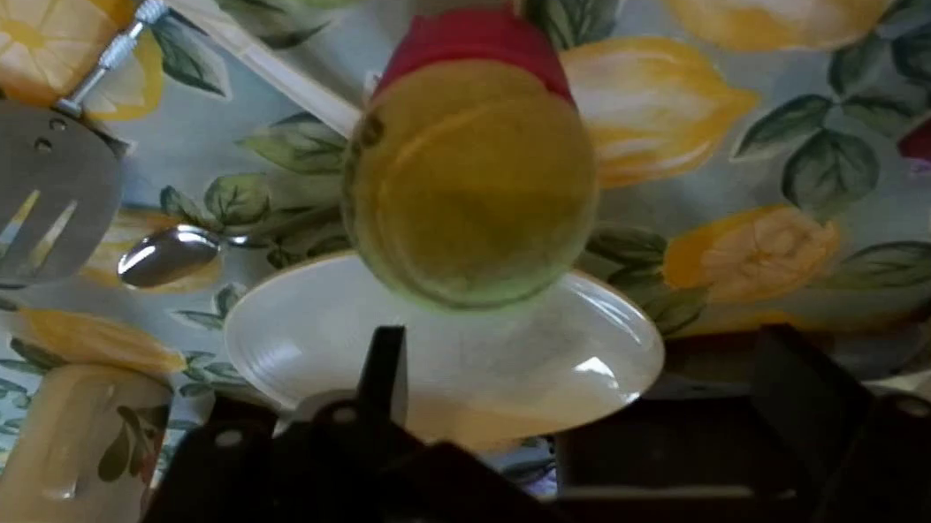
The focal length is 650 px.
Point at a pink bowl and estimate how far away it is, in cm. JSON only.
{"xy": [478, 40], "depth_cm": 15.5}
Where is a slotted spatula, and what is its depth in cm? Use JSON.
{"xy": [8, 196], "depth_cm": 23.5}
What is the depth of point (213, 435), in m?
0.107
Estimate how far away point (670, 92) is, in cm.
20.9
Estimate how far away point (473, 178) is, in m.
0.134
